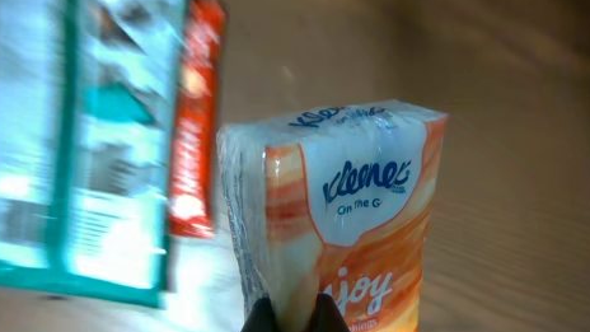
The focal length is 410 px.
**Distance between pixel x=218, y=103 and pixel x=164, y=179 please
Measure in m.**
0.063

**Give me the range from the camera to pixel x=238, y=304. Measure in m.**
0.297

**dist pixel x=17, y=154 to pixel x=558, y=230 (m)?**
0.377

